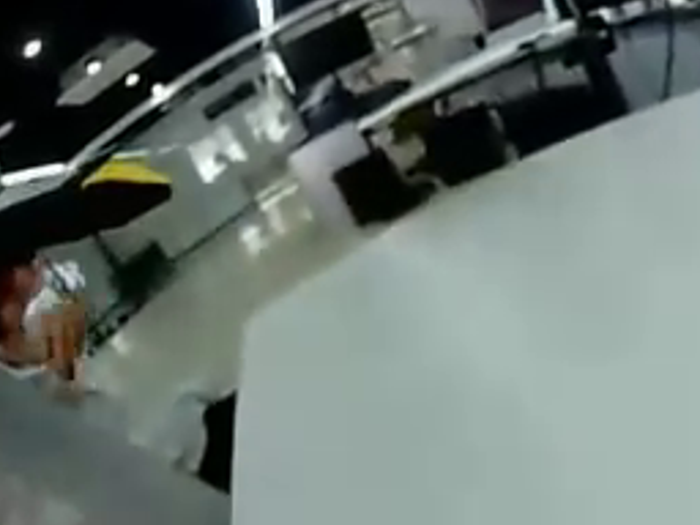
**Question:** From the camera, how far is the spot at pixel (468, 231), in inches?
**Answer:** 17.3 in, roughly.

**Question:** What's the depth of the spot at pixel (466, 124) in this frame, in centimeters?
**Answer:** It's about 355.9 cm away.

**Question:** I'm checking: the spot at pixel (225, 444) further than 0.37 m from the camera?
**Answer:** Yes

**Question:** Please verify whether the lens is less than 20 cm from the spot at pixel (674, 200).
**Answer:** No

